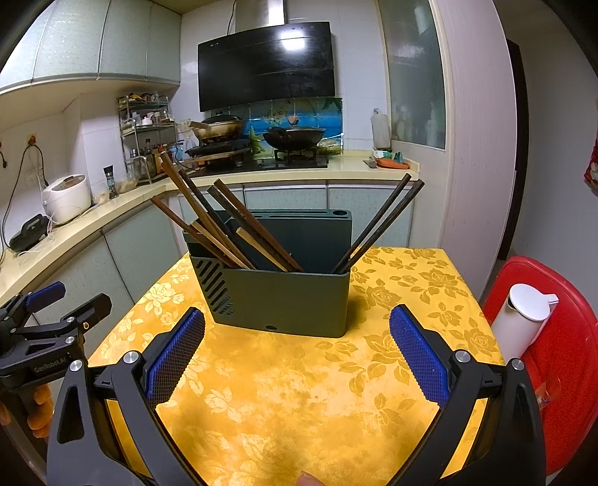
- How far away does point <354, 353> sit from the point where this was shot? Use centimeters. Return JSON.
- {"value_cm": 28.0}
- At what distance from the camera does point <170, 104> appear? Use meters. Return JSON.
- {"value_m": 1.290}
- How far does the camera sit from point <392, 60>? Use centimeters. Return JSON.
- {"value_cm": 91.4}
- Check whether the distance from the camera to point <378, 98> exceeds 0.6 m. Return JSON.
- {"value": true}
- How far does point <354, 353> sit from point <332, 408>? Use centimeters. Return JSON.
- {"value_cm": 8.7}
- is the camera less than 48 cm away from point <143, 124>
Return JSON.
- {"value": false}
